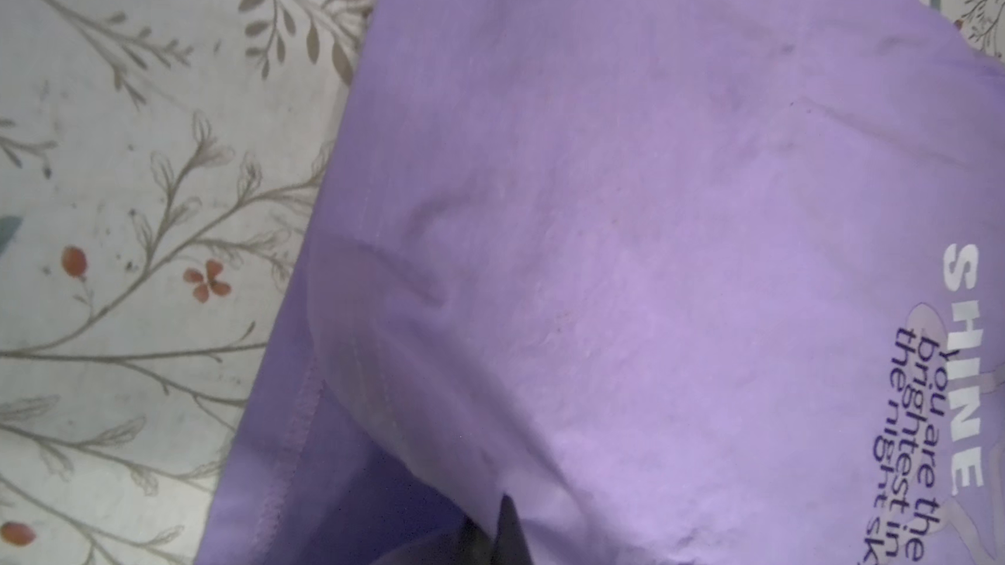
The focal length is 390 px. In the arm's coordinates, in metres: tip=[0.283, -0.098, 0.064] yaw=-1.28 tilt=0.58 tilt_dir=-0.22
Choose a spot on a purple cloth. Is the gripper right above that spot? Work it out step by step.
Purple cloth: pixel (677, 288)
Going straight down, the gripper lands at: (442, 451)
Error right in the picture: about 0.094 m
Error up in the picture: about 0.054 m
Picture right, in the arm's axes = (cos(yaw), sin(yaw)) = (cos(-1.28), sin(-1.28)) = (0.287, -0.958)
Picture up, in the arm's axes = (-sin(yaw), cos(yaw)) = (0.958, 0.287)
Move = error right * picture right + error up * picture up = 0.094 * (0.287, -0.958) + 0.054 * (0.958, 0.287) = (0.079, -0.075) m
Goal = tip + move = (0.283, -0.098) + (0.079, -0.075) = (0.362, -0.173) m
Distance to move = sqrt(0.079^2 + (-0.075)^2) = 0.109 m
Lined up (within 0.02 m)? 0.109 >= 0.02, so no
